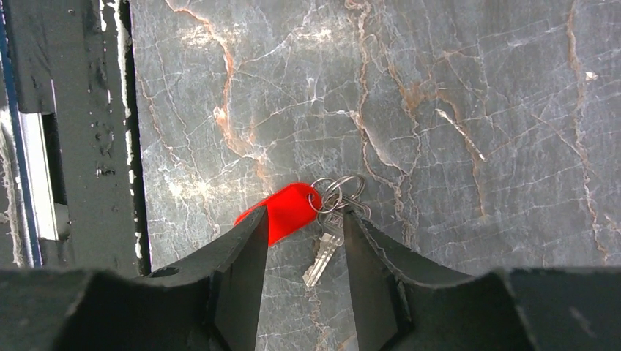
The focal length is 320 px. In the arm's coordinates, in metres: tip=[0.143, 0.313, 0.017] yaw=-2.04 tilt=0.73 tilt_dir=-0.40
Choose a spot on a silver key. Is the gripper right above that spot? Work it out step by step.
Silver key: pixel (330, 219)
Spot straight below the gripper: (306, 210)
Offset right in the image ≈ 0.011 m
Offset up in the image ≈ -0.007 m
Image right, in the arm's axes = (cos(yaw), sin(yaw)) = (cos(-2.04), sin(-2.04)) = (-0.452, -0.892)
Image up, in the arm's axes = (-sin(yaw), cos(yaw)) = (0.892, -0.452)
Move = offset right · image right + offset up · image up = 0.011 · (-0.452, -0.892) + (-0.007) · (0.892, -0.452) = (-0.011, -0.007) m
New position = tip + move = (0.143, 0.313) + (-0.011, -0.007) = (0.132, 0.306) m
Distance to move = √((-0.011)² + (-0.007)²) = 0.013 m
Lined up (within 0.02 m)? 0.013 < 0.02, so yes
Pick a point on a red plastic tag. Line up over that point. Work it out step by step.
Red plastic tag: pixel (291, 213)
Spot straight below the gripper: (306, 210)
Offset right in the image ≈ -0.007 m
Offset up in the image ≈ -0.002 m
Image right, in the arm's axes = (cos(yaw), sin(yaw)) = (cos(-2.04), sin(-2.04)) = (-0.452, -0.892)
Image up, in the arm's axes = (-sin(yaw), cos(yaw)) = (0.892, -0.452)
Move = offset right · image right + offset up · image up = -0.007 · (-0.452, -0.892) + (-0.002) · (0.892, -0.452) = (0.001, 0.007) m
New position = tip + move = (0.143, 0.313) + (0.001, 0.007) = (0.144, 0.320) m
Distance to move = √(0.001² + 0.007²) = 0.007 m
Lined up to begin with (within 0.02 m)? 0.007 < 0.02, so yes
